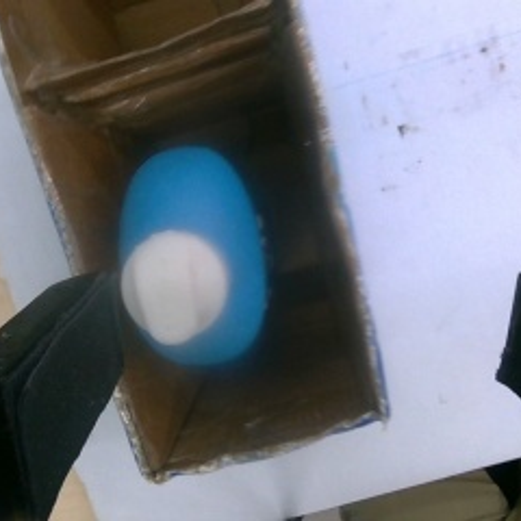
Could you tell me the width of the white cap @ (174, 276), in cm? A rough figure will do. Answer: 3
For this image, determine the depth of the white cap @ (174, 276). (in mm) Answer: 138
